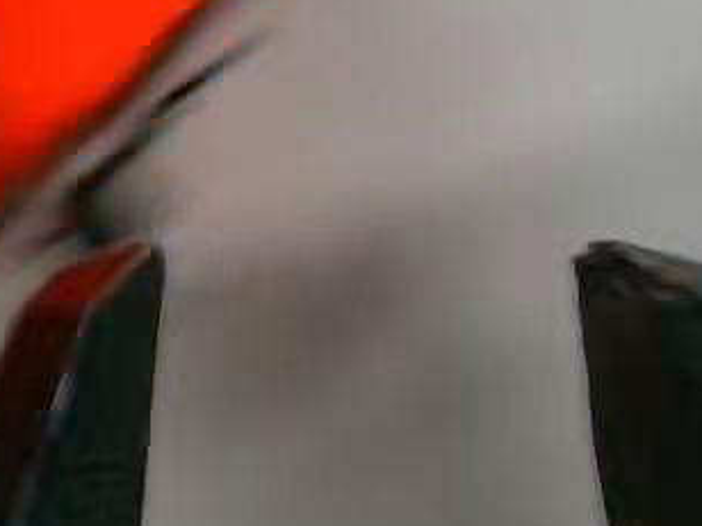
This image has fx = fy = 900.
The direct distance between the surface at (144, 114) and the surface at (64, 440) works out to fourteen centimetres.
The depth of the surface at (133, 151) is nineteen centimetres.
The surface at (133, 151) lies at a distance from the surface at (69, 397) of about thirteen centimetres.
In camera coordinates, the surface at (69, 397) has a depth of seven centimetres.
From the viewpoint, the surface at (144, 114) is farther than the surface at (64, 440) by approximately thirteen centimetres.
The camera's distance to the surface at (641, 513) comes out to eight centimetres.
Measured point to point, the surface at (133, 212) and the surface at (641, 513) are thirteen centimetres apart.
